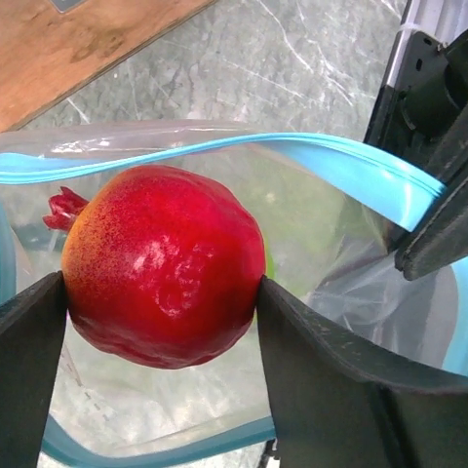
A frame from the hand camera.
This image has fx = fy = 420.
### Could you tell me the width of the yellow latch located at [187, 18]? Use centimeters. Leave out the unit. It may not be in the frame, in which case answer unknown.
unknown

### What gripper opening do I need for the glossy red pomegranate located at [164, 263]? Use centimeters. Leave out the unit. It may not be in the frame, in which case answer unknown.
6.6

